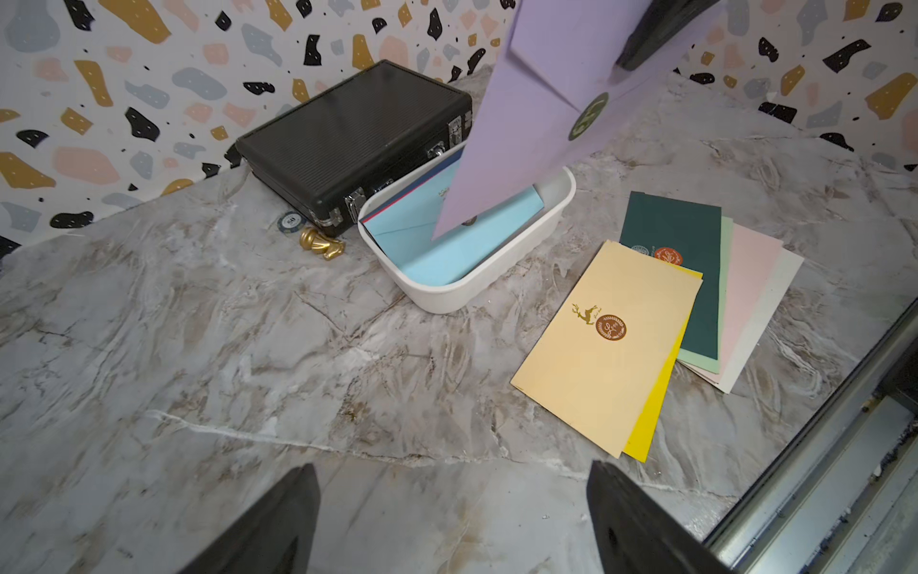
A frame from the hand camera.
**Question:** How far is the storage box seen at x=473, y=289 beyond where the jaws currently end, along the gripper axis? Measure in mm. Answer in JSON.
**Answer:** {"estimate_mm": 242}

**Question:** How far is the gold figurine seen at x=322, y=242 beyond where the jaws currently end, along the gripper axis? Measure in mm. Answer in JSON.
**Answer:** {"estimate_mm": 329}

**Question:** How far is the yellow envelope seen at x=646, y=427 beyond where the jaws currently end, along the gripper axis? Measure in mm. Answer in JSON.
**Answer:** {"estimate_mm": 150}

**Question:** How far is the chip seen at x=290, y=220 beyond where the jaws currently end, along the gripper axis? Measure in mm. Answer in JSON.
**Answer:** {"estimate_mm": 376}

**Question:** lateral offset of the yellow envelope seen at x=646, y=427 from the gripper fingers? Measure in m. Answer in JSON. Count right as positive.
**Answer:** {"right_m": 0.18}

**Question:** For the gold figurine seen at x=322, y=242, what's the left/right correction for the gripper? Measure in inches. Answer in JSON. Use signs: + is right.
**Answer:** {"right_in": -6}

